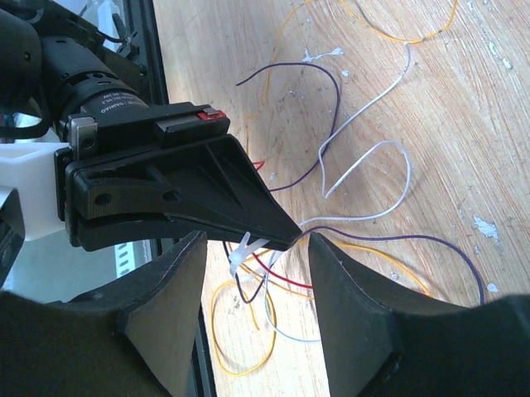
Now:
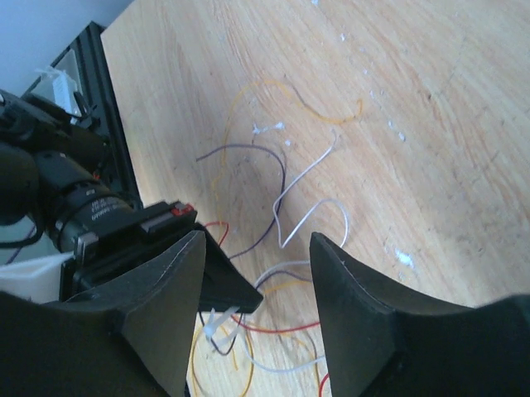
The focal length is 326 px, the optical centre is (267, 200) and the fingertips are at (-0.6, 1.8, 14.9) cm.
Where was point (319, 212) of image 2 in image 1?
[375, 160]
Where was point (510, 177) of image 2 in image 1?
out of view
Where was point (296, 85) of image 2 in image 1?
[364, 1]
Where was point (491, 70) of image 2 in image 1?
out of view
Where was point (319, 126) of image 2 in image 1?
[388, 50]
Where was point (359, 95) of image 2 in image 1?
[451, 7]
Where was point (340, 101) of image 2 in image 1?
[422, 17]
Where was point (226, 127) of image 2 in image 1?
[272, 55]
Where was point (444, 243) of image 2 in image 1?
out of view
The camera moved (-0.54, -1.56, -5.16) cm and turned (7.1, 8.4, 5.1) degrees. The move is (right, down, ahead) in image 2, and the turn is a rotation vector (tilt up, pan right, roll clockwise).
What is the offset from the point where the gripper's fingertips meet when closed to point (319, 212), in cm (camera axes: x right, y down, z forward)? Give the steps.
Same point in image 1: (375, 160)
Lens distortion: small
Corrected for the turn = (375, 160) rotated by (-7.1, -8.4, -5.1) degrees = (321, 194)
Disparity in y = 194 - 212 = -18 px
Pixels from centre = 194 - 200 = -6 px
Depth = (focal length * move down - pixels from centre * move ahead) / disparity = (326 * (-1.56) - (-6) * (-5.16)) / (-18) = (-508.56 - 30.96) / (-18) = -539.52 / (-18) = 30.0 cm
Right of the camera = (x - centre x) * depth / focal length = (319 - 267) * 30.0 / 326 = 4.8 cm
Down from the camera = (y - centre y) * depth / focal length = (212 - 200) * 30.0 / 326 = 1.1 cm
From the fingertips = (right, down, depth) - fingertips = (4.8, 1.1, 30.0) - (-0.6, 1.8, 14.9) = (5.4, -0.7, 15.1) cm
Would closing now pinch that exact spot? no
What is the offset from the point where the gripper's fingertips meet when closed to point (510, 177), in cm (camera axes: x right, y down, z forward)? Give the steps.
Same point in image 1: out of view, so can't triangulate
Estimated depth ~ 24.0 cm
Right of the camera ~ 18.2 cm
Down from the camera ~ -1.7 cm
From the fingertips = (right, down, depth) - fingertips = (18.2, -1.7, 24.0) - (-0.6, 1.8, 14.9) = (18.8, -3.5, 9.1) cm
Would closing now pinch that exact spot? no
